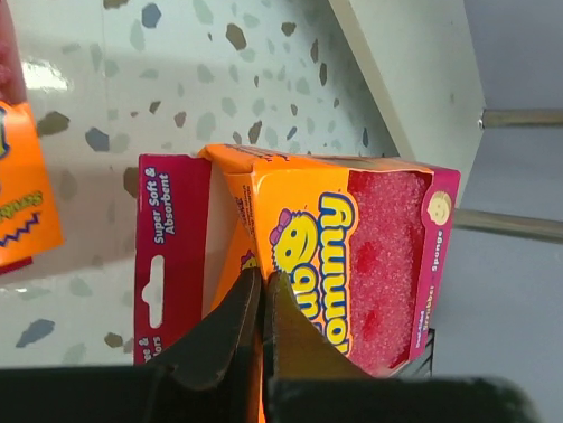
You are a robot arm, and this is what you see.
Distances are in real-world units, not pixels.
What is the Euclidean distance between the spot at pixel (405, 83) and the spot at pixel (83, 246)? 296 millimetres.
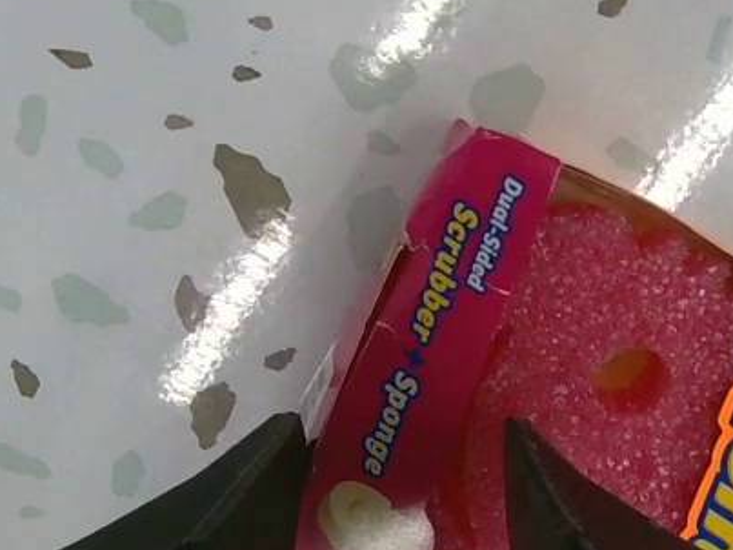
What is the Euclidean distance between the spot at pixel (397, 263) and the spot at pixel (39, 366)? 106 millimetres.
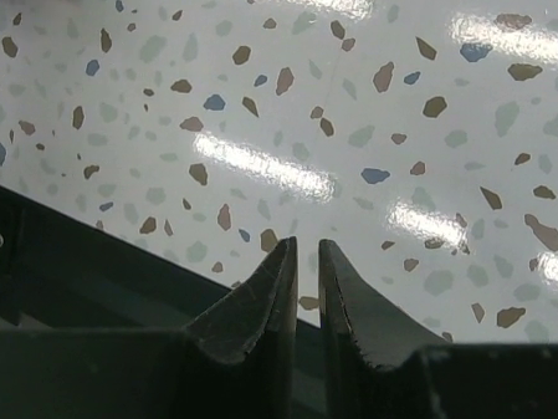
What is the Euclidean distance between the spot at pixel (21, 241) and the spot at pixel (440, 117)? 400 millimetres.
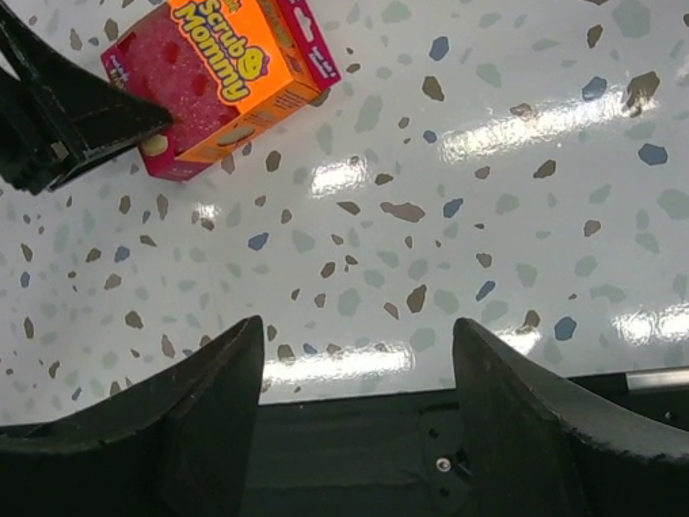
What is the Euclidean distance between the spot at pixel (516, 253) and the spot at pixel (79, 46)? 402 millimetres.
